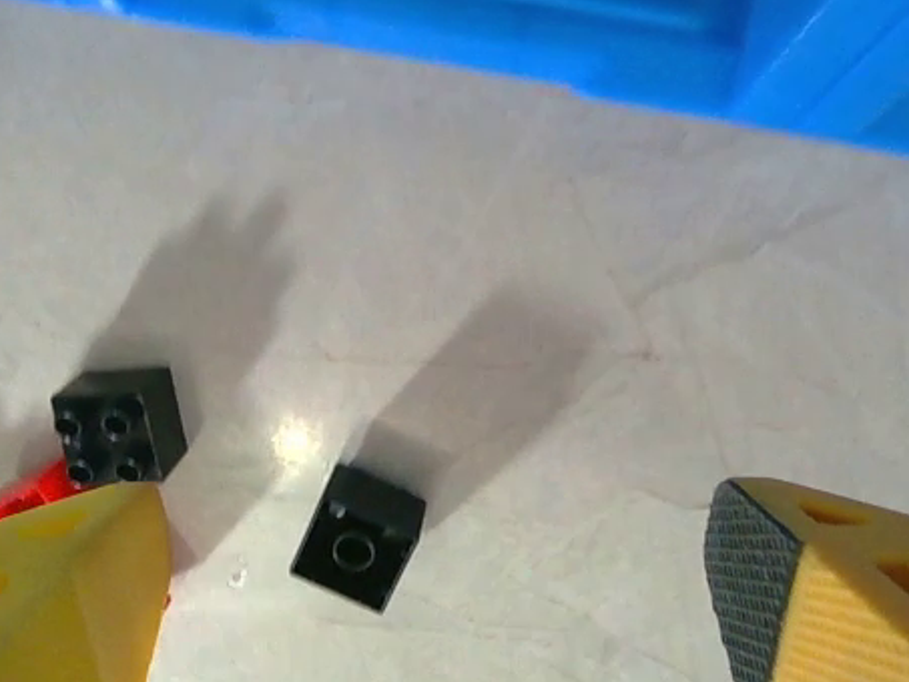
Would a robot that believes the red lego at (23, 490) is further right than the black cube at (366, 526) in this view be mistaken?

Yes

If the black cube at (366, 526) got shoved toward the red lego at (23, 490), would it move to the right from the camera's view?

No

